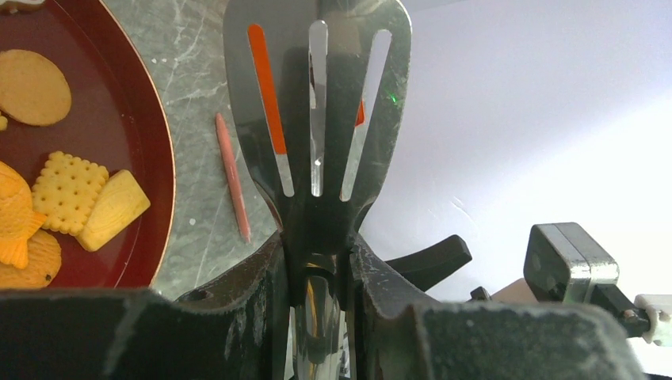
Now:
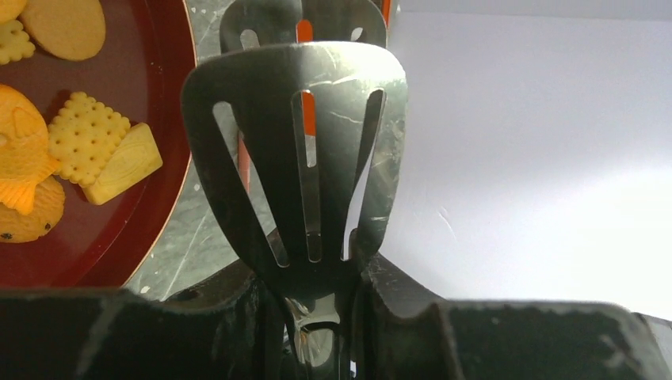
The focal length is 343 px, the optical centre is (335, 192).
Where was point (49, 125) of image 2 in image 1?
[33, 185]
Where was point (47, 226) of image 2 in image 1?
[48, 276]
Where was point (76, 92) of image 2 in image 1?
[53, 152]
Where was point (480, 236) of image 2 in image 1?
[500, 218]
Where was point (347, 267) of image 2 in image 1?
moved
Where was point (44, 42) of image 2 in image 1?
[15, 114]
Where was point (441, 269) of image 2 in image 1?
hidden
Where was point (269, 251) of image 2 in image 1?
on the gripper
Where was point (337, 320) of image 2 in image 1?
moved
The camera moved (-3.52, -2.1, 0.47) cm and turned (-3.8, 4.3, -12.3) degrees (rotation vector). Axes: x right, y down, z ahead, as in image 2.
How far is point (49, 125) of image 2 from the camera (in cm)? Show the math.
Same point in image 1: (33, 185)
Lens distortion: small
Corrected for the turn = (33, 185) rotated by (3.8, -4.3, 12.3) degrees = (-7, 88)
Disparity in x = -7 − 49 = -56 px
Pixels from centre = -7 − 335 = -342 px
Depth = (focal length × move right − pixels from centre × move ahead) / disparity = (343 × (-3.52) − (-342) × 0.47) / (-56) = (-1207.36 − (-160.74)) / (-56) = -1046.62 / (-56) = 18.7 cm
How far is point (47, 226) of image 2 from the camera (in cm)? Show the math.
Same point in image 1: (48, 276)
Lens distortion: small
Corrected for the turn = (48, 276) rotated by (3.8, -4.3, 12.3) degrees = (-6, 188)
Disparity in x = -6 − 47 = -53 px
Pixels from centre = -6 − 335 = -341 px
Depth = (focal length × move right − pixels from centre × move ahead) / disparity = (343 × (-3.52) − (-341) × 0.47) / (-53) = (-1207.36 − (-160.27)) / (-53) = -1047.09 / (-53) = 19.8 cm
